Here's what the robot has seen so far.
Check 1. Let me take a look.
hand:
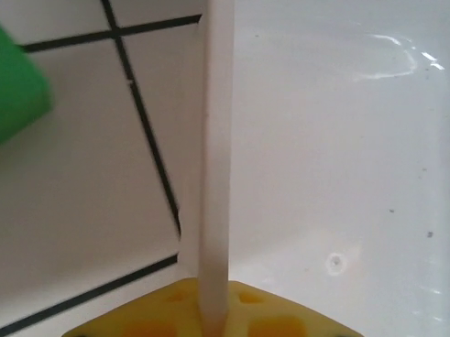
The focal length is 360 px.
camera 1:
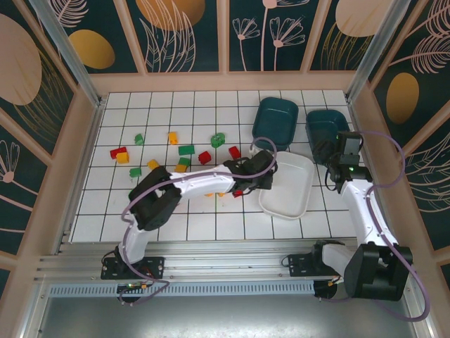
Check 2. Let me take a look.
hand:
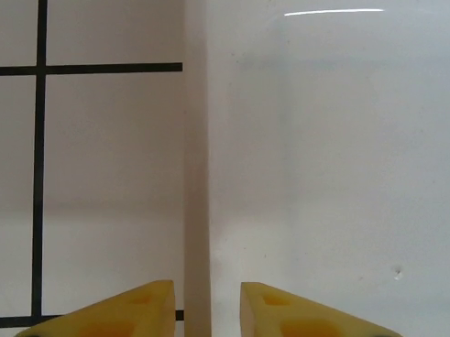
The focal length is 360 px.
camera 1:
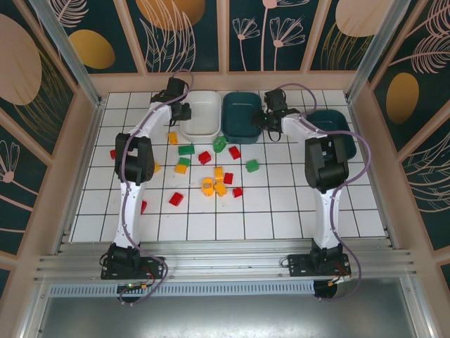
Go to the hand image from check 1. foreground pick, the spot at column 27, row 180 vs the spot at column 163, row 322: The spot at column 163, row 322.
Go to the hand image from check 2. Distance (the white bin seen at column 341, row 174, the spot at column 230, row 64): 2.5 in.
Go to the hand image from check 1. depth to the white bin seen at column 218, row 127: 3.2 in.
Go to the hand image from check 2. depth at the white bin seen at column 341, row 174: 5.8 in.
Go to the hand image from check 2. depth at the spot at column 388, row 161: 5.9 in.
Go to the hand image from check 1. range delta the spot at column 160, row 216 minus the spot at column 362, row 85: -2.0 in.
